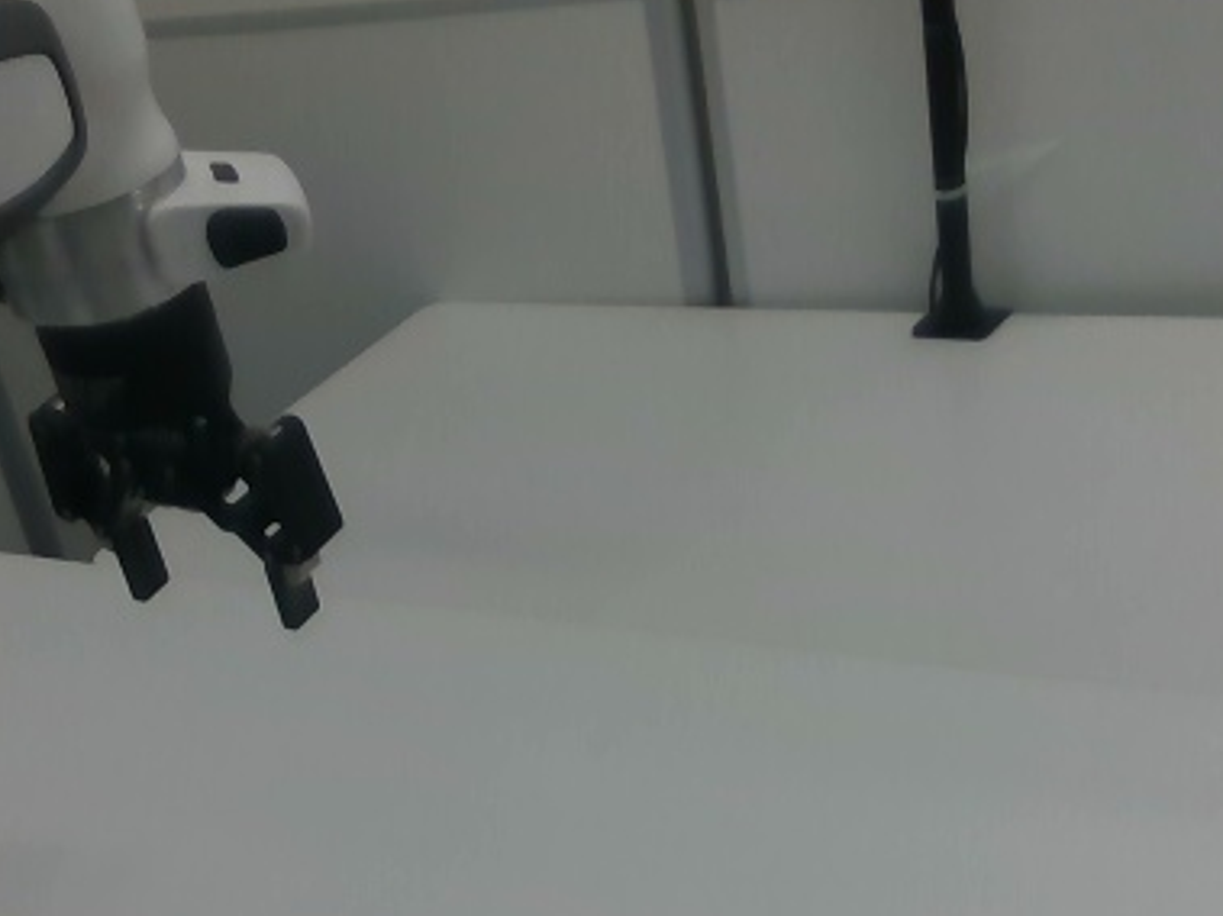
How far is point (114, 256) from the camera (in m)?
0.785
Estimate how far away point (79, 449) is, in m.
0.910
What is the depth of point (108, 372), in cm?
82.1
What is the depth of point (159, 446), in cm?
87.0
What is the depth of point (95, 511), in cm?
92.9
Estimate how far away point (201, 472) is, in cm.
86.7
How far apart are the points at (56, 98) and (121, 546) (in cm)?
25.9
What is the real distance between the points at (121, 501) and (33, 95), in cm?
22.9
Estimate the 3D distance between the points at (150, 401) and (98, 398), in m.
0.022
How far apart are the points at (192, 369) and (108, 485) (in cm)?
8.9
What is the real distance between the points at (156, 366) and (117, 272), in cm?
4.7
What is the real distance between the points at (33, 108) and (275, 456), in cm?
18.5
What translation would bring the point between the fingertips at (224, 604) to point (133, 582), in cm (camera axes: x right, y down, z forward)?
-4.5, -1.1, 0.7
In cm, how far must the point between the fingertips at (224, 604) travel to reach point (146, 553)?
4.8
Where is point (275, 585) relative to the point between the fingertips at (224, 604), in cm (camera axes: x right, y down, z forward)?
3.1, -0.6, -4.5
